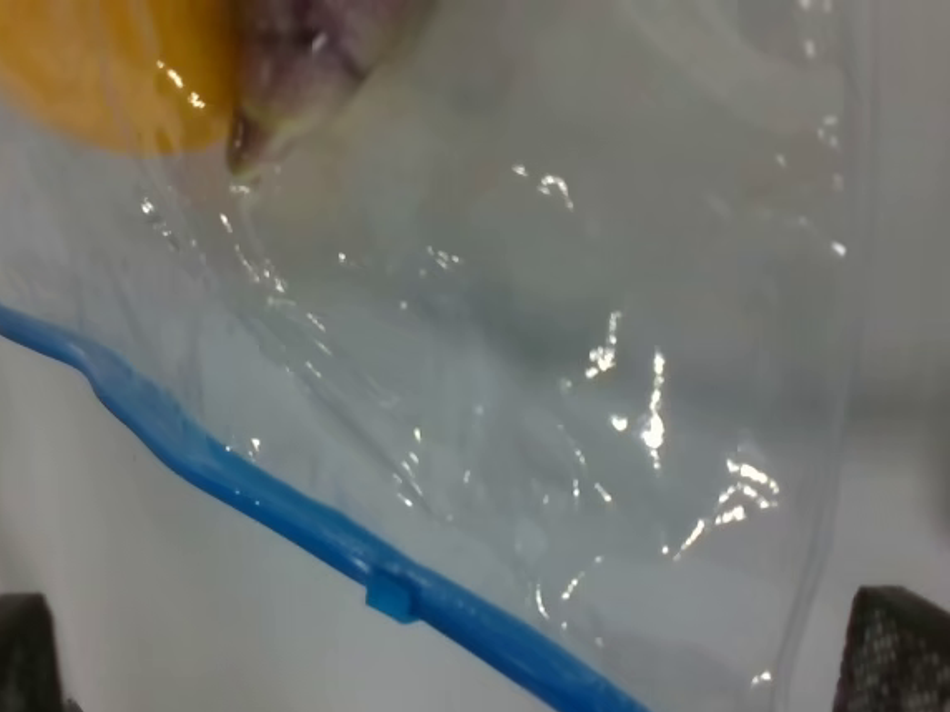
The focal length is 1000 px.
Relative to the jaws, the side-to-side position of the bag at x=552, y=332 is 2.3 cm to the right.
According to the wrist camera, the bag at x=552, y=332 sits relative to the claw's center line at 1.1 cm up.
